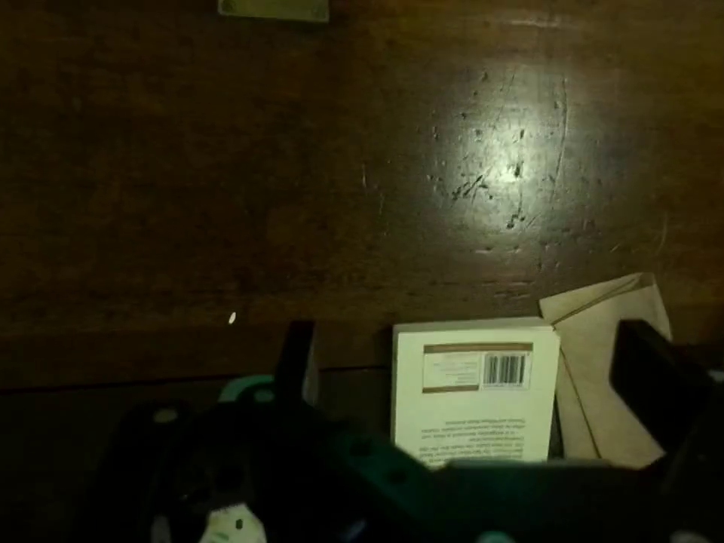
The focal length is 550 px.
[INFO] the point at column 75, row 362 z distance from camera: 0.395 m
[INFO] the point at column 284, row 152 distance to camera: 0.399 m
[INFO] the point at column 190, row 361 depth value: 0.411 m
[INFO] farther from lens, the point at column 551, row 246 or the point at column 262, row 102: the point at column 551, row 246
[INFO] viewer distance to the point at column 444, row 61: 0.408 m
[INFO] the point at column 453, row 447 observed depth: 0.440 m
